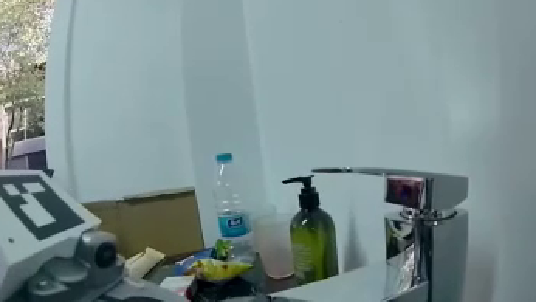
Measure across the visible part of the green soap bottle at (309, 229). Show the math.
Real span ≈ 5.6 cm
Endpoints: (289, 232), (334, 226)
Apparent span = √((334 - 289)² + (232 - 226)²) = 45 px
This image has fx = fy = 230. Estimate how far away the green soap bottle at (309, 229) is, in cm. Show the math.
Distance = focal length × real span / apparent span = 230 × 5.6 / 45 = 28.6 cm
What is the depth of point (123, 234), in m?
0.802
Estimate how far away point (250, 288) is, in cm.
35.8
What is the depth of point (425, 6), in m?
0.157
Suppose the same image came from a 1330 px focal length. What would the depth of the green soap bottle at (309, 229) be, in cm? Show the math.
Distance = focal length × real span / apparent span = 1330 × 5.6 / 45 = 165.5 cm
